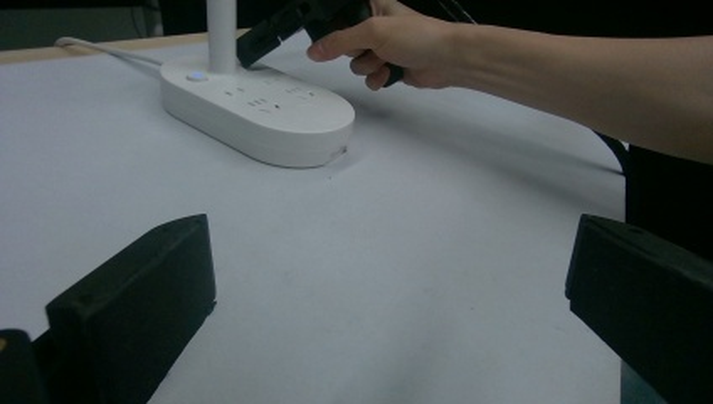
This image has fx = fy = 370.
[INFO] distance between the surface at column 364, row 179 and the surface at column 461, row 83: 0.129 metres
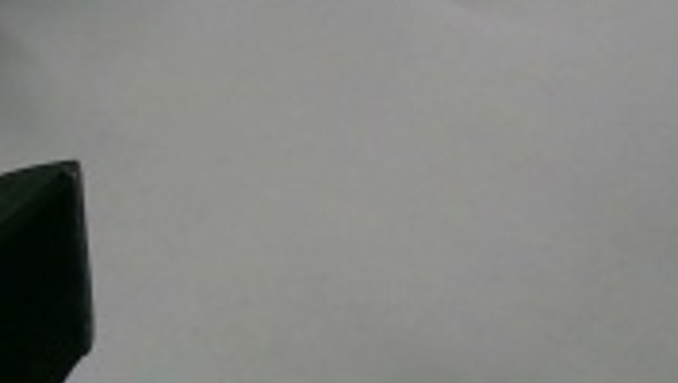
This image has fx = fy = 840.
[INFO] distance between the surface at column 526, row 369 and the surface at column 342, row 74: 0.118 metres
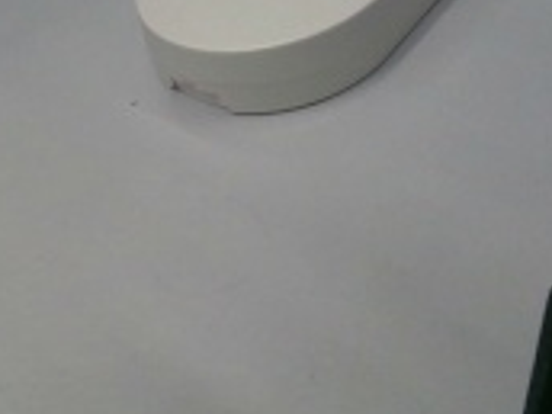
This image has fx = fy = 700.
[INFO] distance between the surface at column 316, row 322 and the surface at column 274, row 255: 0.027 metres
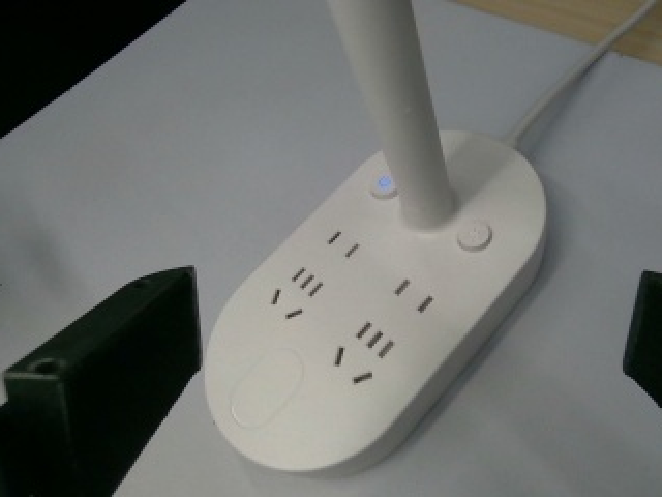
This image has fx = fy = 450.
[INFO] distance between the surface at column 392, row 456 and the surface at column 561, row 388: 0.075 metres
